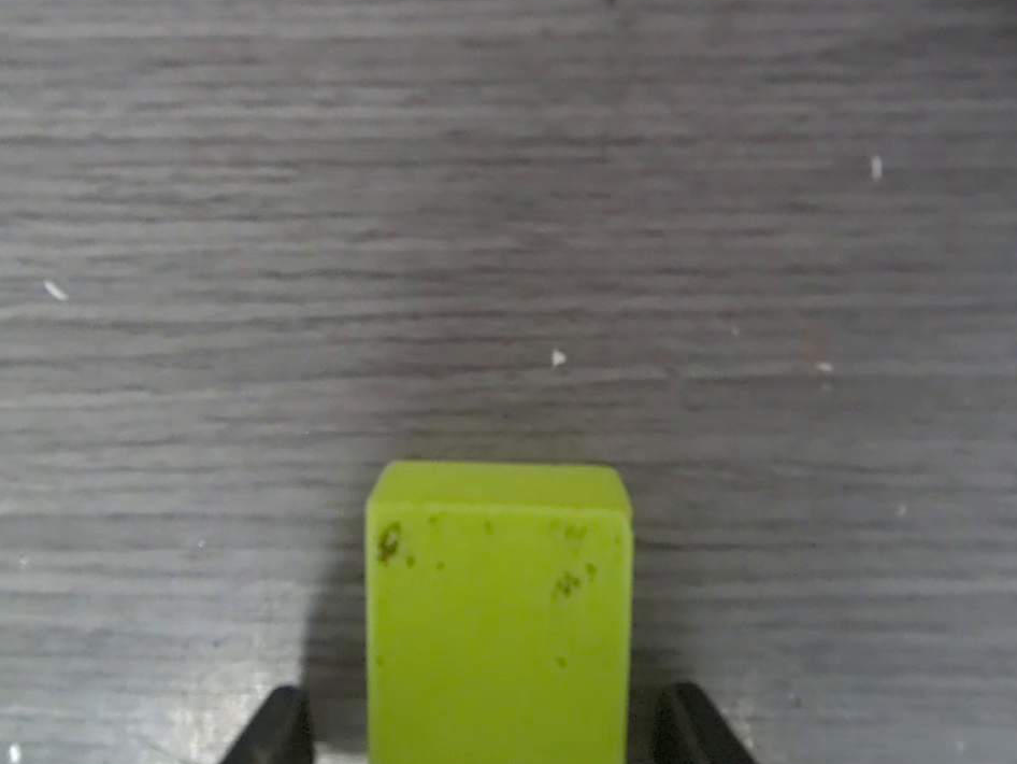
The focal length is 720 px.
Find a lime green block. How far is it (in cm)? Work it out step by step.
Pixel: (501, 547)
Endpoints: (369, 705), (625, 705)
Apparent size = 625 - 369 = 256 px
True size ≈ 2.7 cm
Distance = focal length × true size / apparent size = 720 × 2.7 / 256 = 7.6 cm
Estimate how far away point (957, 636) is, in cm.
8.8
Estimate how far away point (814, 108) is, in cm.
8.2
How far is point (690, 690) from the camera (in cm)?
8.9
